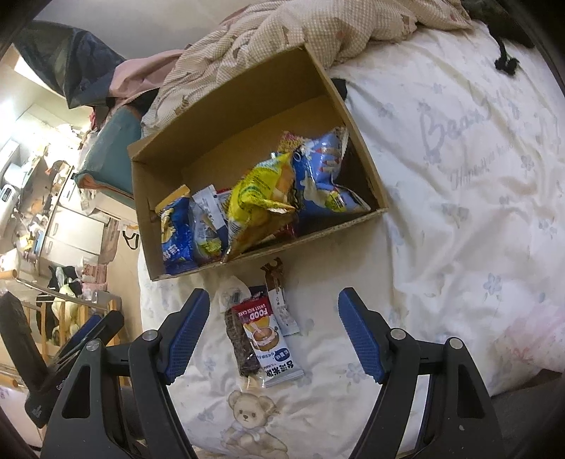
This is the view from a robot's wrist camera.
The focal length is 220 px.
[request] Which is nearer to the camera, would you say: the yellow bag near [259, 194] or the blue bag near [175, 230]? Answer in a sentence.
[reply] The nearer to the camera, of the yellow bag near [259, 194] and the blue bag near [175, 230], is the yellow bag.
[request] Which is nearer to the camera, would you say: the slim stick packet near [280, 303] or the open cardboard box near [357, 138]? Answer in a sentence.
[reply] The nearer to the camera, of the slim stick packet near [280, 303] and the open cardboard box near [357, 138], is the open cardboard box.
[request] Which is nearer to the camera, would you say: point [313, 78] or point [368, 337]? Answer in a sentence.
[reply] The nearer to the camera, of point [313, 78] and point [368, 337], is point [368, 337].
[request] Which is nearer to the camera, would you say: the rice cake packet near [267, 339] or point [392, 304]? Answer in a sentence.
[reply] The nearer to the camera, of the rice cake packet near [267, 339] and point [392, 304], is point [392, 304].
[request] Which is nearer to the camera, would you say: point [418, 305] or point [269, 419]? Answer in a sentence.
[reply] The nearer to the camera, of point [418, 305] and point [269, 419], is point [418, 305].
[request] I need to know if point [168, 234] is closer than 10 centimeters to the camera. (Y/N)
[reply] N.
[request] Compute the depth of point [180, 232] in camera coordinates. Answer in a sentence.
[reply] The range from the camera to point [180, 232] is 24.3 centimeters.
